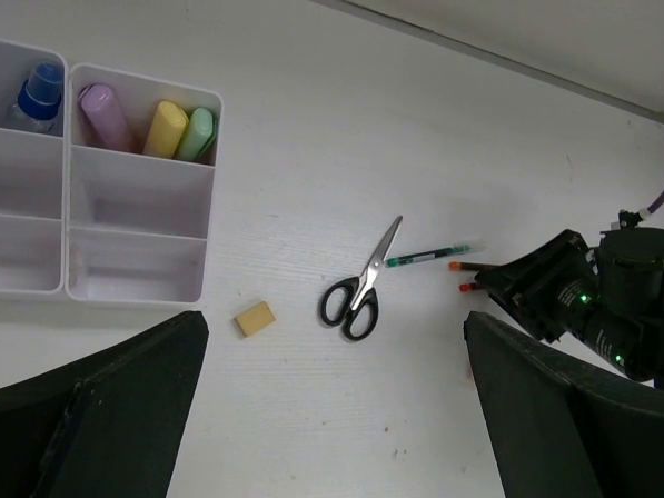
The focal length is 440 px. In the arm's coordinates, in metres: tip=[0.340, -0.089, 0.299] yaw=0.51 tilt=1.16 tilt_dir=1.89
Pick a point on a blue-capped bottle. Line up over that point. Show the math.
Blue-capped bottle: pixel (37, 89)
Spot straight below the gripper: (227, 355)
Error right in the picture ≈ -0.145 m
Error up in the picture ≈ 0.163 m
Picture right, in the arm's axes = (cos(yaw), sin(yaw)) = (cos(0.51), sin(0.51)) = (0.873, 0.488)
Picture up, in the arm's axes = (-sin(yaw), cos(yaw)) = (-0.488, 0.873)
Move = error right * picture right + error up * picture up = -0.145 * (0.873, 0.488) + 0.163 * (-0.488, 0.873) = (-0.206, 0.072) m
New position = tip + move = (0.340, -0.089) + (-0.206, 0.072) = (0.134, -0.017) m
Length of the move = sqrt((-0.206)^2 + 0.072^2) = 0.218 m
Lined up already (within 0.02 m)? 0.218 >= 0.02, so no
